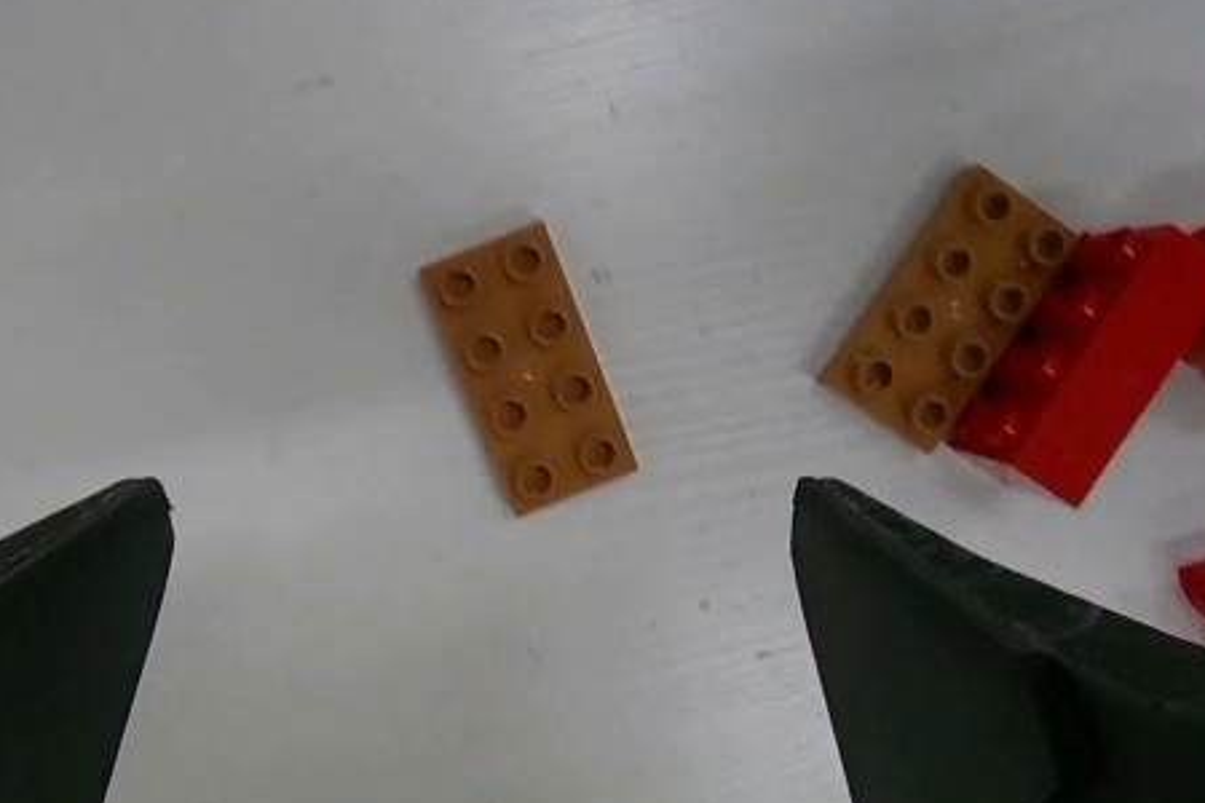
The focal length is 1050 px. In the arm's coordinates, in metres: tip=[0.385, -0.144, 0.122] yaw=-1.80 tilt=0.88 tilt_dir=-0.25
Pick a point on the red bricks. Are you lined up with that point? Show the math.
Red bricks: at (1083, 360)
Where the gripper would land if it went straight down: (478, 444)
Gap right in the picture ≈ 0.133 m
Gap up in the picture ≈ 0.020 m
Picture right, in the arm's axes = (cos(yaw), sin(yaw)) = (cos(-1.80), sin(-1.80)) = (-0.227, -0.974)
Picture up, in the arm's axes = (-sin(yaw), cos(yaw)) = (0.974, -0.227)
Move = gap right · picture right + gap up · picture up = 0.133 · (-0.227, -0.974) + 0.020 · (0.974, -0.227) = (-0.011, -0.134) m
Target = tip + move = (0.385, -0.144) + (-0.011, -0.134) = (0.374, -0.278) m
Distance to move = √((-0.011)² + (-0.134)²) = 0.134 m
Lined up (within 0.02 m)? 0.134 ≥ 0.02, so no
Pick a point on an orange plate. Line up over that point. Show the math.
Orange plate: at (531, 368)
Where the gripper would land if it went straight down: (478, 444)
Gap right in the picture ≈ 0.013 m
Gap up in the picture ≈ 0.018 m
Picture right, in the arm's axes = (cos(yaw), sin(yaw)) = (cos(-1.80), sin(-1.80)) = (-0.227, -0.974)
Picture up, in the arm's axes = (-sin(yaw), cos(yaw)) = (0.974, -0.227)
Move = gap right · picture right + gap up · picture up = 0.013 · (-0.227, -0.974) + 0.018 · (0.974, -0.227) = (0.015, -0.017) m
Target = tip + move = (0.385, -0.144) + (0.015, -0.017) = (0.400, -0.161) m
Distance to move = √(0.015² + (-0.017)²) = 0.023 m
Lined up before moving (within 0.02 m)? 0.023 ≥ 0.02, so no
